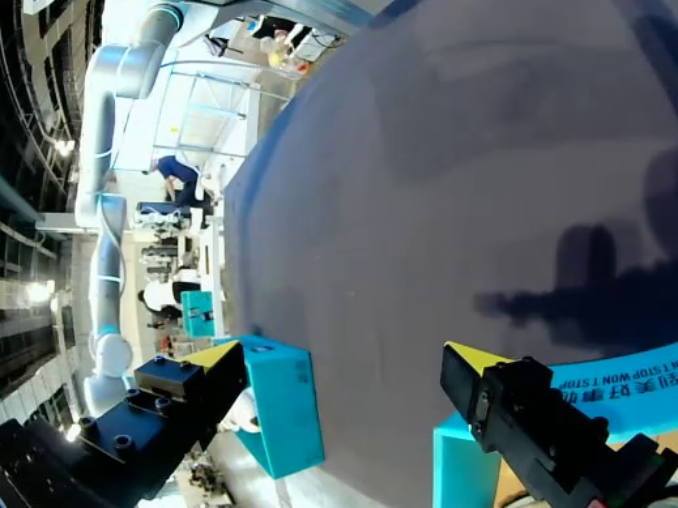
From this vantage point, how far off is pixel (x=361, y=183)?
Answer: 44.9 centimeters
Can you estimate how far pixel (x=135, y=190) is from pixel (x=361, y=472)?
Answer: 573.7 centimeters
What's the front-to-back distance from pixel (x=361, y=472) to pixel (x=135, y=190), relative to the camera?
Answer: 376.1 centimeters
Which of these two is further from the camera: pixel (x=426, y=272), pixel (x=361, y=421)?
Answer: Pixel (x=361, y=421)
